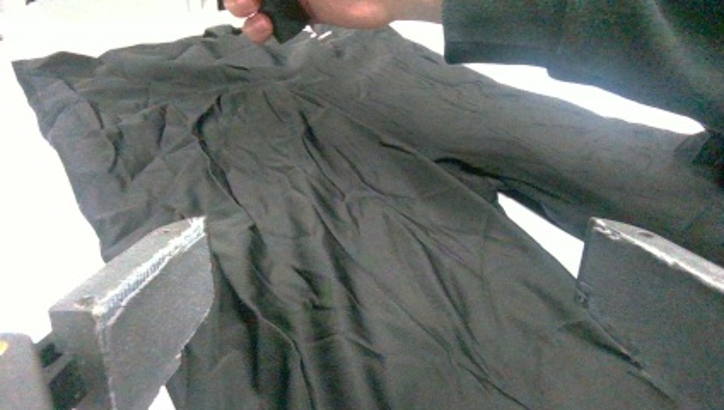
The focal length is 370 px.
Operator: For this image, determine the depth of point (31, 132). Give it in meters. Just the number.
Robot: 0.228
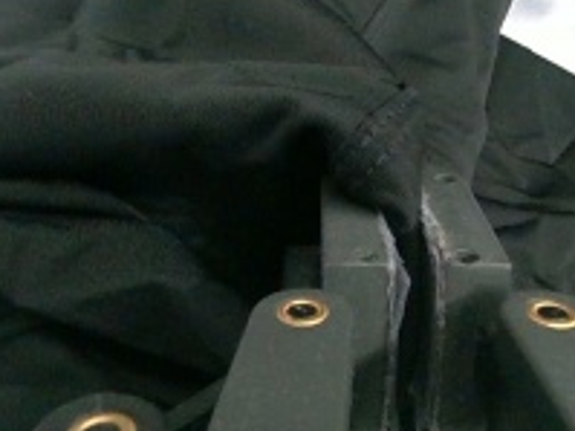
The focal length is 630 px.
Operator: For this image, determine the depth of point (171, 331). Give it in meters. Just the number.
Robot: 0.110
